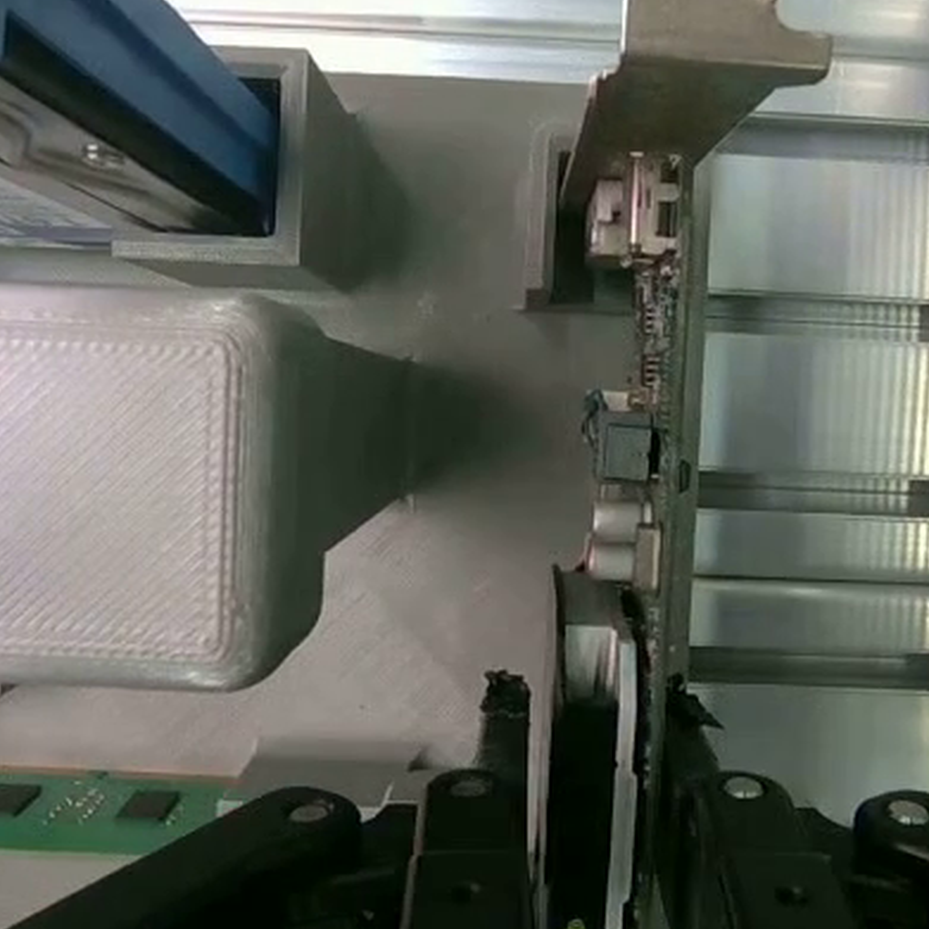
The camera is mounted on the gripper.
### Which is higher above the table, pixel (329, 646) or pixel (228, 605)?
Pixel (228, 605).

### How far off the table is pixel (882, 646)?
0.0cm.

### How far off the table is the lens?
20.6cm.

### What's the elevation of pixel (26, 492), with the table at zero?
14.1cm.

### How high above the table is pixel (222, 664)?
14.1cm.

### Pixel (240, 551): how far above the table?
14.1cm.

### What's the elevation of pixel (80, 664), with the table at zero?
14.1cm.

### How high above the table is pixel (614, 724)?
7.8cm.

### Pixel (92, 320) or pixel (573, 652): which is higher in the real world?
Pixel (92, 320).

